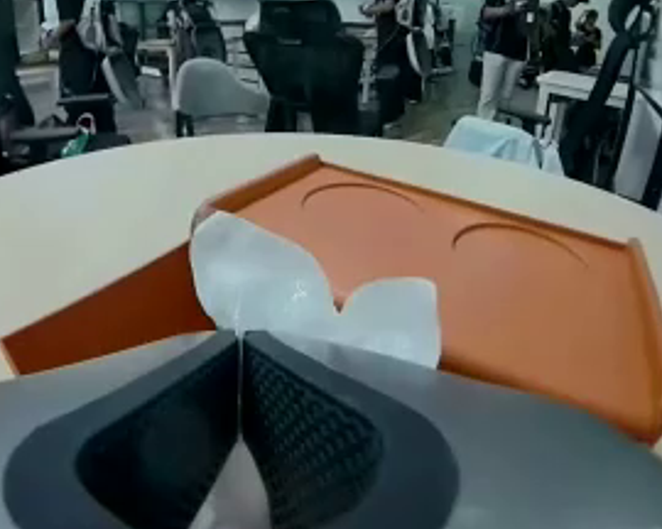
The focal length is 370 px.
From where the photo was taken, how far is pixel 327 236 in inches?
9.61

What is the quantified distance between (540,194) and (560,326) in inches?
14.84

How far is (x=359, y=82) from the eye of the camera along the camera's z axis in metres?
1.395

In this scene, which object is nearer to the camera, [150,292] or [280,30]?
[150,292]

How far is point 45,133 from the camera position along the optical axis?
0.880m

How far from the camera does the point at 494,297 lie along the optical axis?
20.9 centimetres

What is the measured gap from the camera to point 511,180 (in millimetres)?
536

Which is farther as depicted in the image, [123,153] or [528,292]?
[123,153]

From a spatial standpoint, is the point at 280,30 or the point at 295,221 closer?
the point at 295,221

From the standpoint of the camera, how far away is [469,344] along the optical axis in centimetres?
18.3

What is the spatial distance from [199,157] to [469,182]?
0.399 m

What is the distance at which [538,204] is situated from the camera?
1.557ft

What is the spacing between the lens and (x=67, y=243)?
324 mm

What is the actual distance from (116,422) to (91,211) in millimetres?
387

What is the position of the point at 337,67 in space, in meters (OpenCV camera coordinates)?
(0.048, -0.755, 1.309)

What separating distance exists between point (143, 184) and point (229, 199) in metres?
0.262

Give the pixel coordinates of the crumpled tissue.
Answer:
(305,287)

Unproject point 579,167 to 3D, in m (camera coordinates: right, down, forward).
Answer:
(0.875, -0.277, 1.192)
